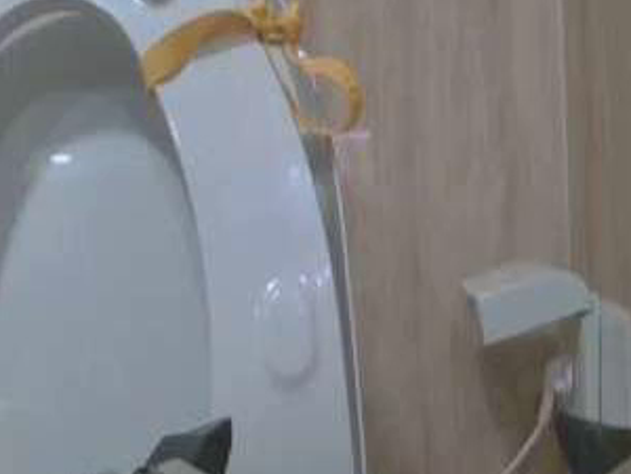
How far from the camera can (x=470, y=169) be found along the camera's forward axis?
75.4 centimetres

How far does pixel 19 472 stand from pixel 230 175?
0.22 metres

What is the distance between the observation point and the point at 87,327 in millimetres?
491

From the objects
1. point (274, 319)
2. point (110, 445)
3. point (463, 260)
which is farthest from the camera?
point (463, 260)

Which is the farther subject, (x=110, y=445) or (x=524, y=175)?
(x=524, y=175)

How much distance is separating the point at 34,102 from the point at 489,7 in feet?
1.63

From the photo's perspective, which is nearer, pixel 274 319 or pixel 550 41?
pixel 274 319

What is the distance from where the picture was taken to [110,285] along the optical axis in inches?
19.44

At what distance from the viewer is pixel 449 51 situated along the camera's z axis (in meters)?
0.76

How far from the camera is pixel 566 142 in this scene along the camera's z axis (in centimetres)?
75.7

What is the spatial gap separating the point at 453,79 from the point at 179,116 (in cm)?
41.0

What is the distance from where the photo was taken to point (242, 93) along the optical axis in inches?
17.24

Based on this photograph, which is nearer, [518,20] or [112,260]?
[112,260]

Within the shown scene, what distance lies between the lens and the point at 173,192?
0.50m

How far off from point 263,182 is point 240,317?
0.212ft

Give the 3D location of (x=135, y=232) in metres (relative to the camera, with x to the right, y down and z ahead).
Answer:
(-0.127, -0.002, 0.498)

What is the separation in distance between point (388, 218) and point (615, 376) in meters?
0.26

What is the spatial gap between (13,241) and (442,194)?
1.444 ft

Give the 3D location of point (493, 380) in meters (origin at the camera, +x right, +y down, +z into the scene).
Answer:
(0.197, 0.118, 0.736)

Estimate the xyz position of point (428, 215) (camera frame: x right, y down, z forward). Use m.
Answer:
(0.127, -0.018, 0.749)

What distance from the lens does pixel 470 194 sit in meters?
0.75

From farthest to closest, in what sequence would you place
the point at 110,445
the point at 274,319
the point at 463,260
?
the point at 463,260 → the point at 110,445 → the point at 274,319

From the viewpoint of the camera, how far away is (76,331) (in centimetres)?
49.0
